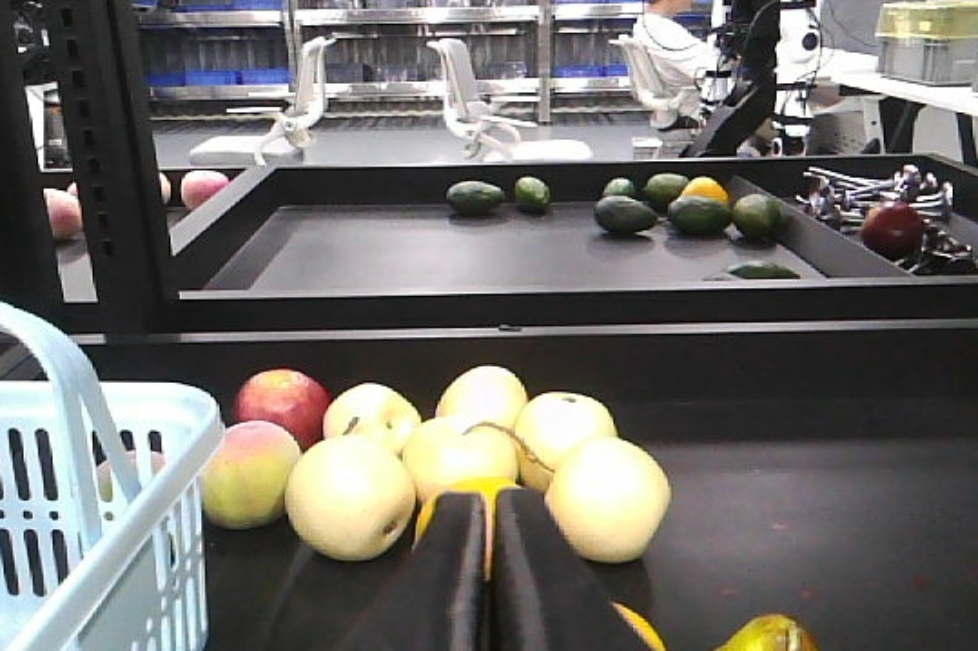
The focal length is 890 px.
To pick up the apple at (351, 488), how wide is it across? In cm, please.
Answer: 8.1 centimetres
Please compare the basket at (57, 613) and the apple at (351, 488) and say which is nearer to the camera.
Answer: the basket
